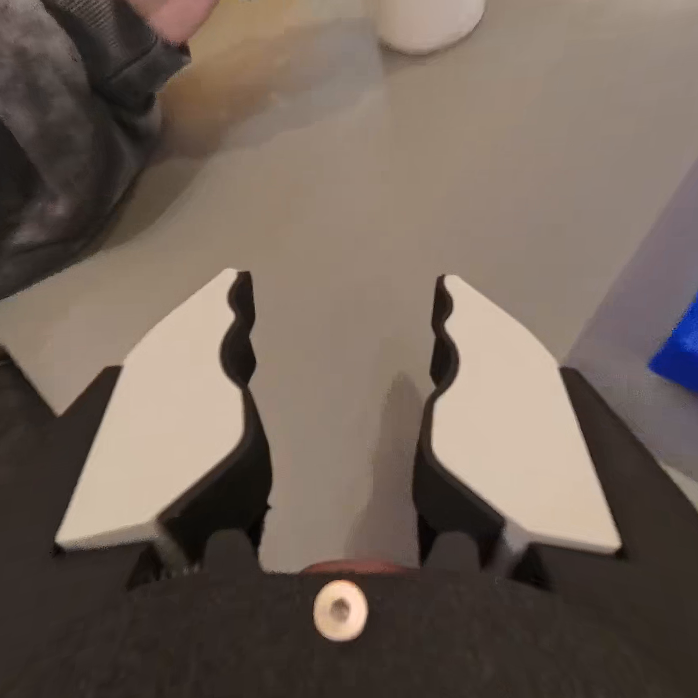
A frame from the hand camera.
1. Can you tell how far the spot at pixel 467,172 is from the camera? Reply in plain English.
22.6 cm from the camera.
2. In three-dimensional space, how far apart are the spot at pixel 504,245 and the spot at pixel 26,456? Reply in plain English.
~31.4 cm
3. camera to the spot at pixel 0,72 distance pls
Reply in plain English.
20.1 cm or so.
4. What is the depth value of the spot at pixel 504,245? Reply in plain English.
That's 20.6 cm.
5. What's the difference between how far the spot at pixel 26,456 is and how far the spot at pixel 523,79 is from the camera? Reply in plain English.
4.3 cm.
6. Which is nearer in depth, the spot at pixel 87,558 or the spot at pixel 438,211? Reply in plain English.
The spot at pixel 87,558, I think.
